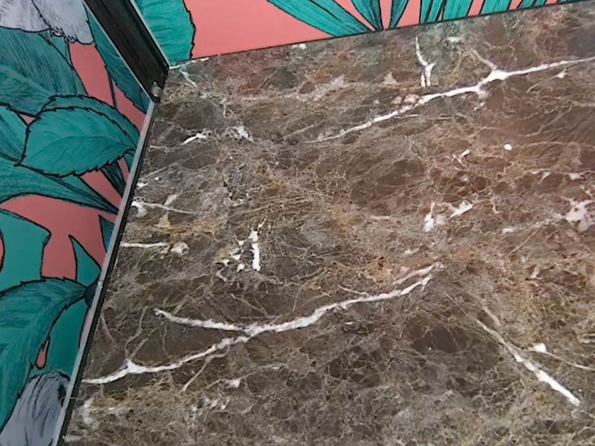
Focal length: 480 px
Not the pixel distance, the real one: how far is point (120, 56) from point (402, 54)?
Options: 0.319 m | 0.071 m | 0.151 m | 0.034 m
0.319 m
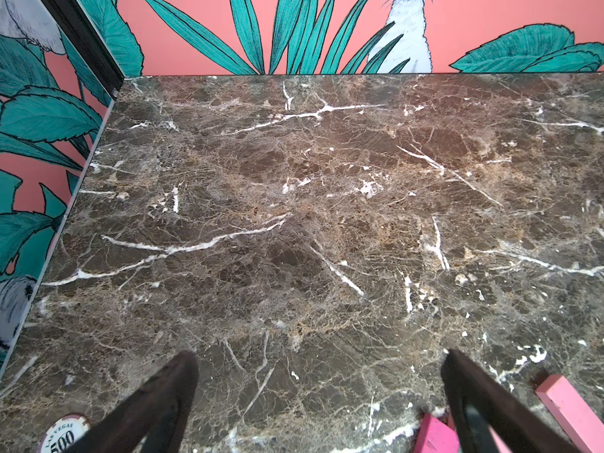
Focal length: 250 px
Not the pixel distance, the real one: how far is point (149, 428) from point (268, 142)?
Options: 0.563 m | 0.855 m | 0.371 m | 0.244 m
0.371 m
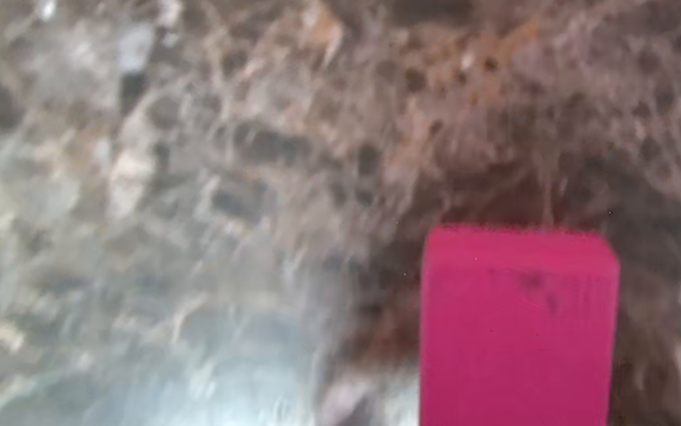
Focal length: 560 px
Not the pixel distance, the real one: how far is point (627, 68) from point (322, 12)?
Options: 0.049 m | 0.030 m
0.049 m
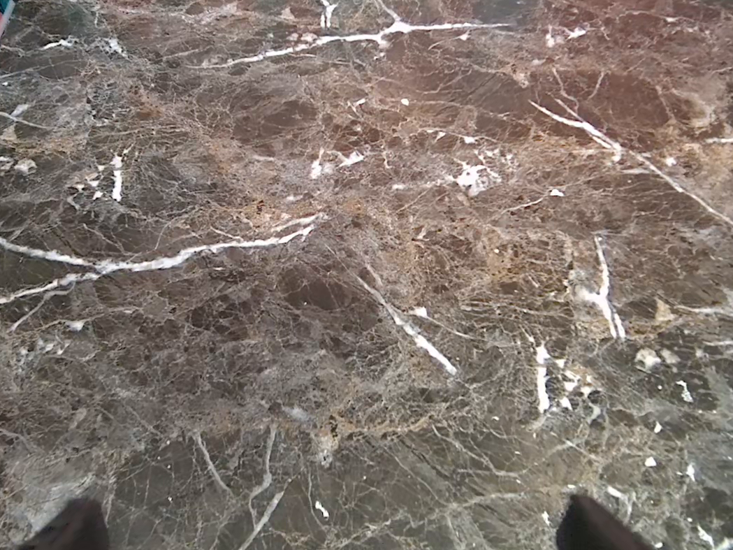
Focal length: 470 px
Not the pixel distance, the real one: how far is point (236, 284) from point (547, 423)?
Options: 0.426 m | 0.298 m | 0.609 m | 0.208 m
0.208 m
